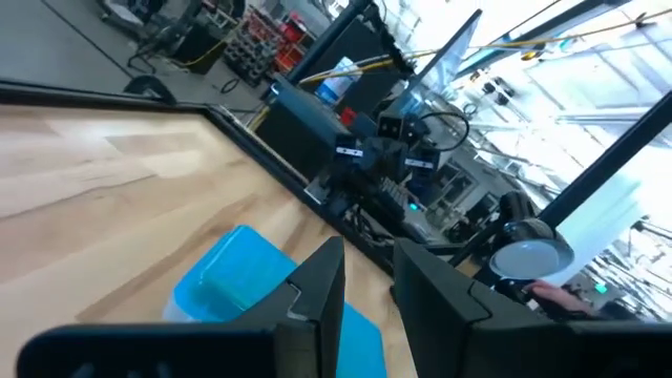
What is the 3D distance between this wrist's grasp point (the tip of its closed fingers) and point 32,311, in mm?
239

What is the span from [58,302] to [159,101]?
0.51 meters

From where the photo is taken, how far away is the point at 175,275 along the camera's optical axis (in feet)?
1.06

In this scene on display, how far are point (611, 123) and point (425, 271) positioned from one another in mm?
4875

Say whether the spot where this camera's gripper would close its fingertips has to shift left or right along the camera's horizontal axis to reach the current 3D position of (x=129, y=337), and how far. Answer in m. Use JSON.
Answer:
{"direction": "left", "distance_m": 0.032}

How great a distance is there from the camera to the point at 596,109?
3.81 meters

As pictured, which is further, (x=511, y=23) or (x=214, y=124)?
(x=511, y=23)

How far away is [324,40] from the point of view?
108.8cm

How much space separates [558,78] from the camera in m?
3.87

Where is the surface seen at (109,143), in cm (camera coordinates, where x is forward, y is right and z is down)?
(43.3, -29.5, -6.4)

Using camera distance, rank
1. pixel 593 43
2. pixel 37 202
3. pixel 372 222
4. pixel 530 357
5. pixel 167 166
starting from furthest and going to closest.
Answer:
pixel 593 43 → pixel 372 222 → pixel 167 166 → pixel 37 202 → pixel 530 357

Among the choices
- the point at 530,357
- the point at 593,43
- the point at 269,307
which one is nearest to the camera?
the point at 530,357

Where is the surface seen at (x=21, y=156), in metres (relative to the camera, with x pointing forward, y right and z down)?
(0.314, -0.296, -0.034)

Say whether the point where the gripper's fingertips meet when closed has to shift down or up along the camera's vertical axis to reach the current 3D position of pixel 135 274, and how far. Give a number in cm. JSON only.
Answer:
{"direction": "down", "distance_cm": 5.1}

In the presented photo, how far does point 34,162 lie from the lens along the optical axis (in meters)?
0.32

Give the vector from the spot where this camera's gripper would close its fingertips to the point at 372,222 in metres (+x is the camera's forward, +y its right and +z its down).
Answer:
(0.672, 0.066, 0.046)

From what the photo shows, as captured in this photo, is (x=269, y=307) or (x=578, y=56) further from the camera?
(x=578, y=56)

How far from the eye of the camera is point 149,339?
1.38 inches

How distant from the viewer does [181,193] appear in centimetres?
45.1

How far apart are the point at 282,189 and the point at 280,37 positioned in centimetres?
352.8

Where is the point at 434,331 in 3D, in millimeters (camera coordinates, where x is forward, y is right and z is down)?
(74, 21, 30)

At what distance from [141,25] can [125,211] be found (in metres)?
3.55

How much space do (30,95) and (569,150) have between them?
4804mm

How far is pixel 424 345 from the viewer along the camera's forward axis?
80 millimetres

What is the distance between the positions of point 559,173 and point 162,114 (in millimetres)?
4569

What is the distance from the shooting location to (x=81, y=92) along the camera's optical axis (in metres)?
0.47
